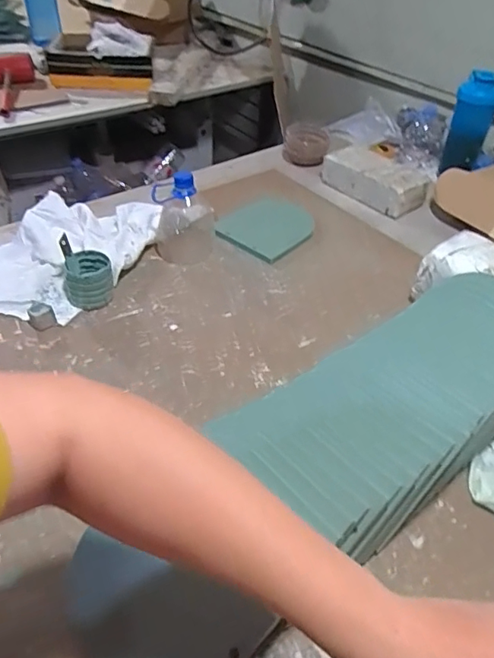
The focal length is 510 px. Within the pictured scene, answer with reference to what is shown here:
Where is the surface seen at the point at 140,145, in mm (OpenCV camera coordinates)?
(-426, -732, 2038)

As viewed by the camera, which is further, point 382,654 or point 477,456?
point 477,456

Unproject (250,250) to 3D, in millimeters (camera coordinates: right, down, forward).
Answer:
(6, -137, 892)

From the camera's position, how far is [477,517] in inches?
21.53

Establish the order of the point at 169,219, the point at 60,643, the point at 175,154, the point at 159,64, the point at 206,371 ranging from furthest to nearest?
1. the point at 175,154
2. the point at 159,64
3. the point at 169,219
4. the point at 206,371
5. the point at 60,643

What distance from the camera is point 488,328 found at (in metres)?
0.61

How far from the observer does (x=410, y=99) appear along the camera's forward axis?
51.96 inches

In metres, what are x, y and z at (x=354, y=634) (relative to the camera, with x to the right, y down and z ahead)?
(0.055, 0.155, 0.260)

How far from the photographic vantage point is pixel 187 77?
1615 millimetres

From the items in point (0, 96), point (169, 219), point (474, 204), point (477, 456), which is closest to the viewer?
point (477, 456)

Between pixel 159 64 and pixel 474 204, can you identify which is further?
pixel 159 64

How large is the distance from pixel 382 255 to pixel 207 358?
399mm

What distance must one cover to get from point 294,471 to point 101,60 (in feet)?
5.18

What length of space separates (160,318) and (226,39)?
164.5 cm

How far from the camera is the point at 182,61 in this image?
5.533 feet

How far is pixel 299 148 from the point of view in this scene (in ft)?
3.86

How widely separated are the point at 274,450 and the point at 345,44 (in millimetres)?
1559

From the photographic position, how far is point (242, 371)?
2.257 ft

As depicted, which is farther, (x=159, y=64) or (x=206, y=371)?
(x=159, y=64)

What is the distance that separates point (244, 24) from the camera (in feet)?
5.96

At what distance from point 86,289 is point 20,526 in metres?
0.35

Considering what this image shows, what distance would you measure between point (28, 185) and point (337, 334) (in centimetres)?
160.2

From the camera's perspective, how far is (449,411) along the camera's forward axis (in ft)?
1.68
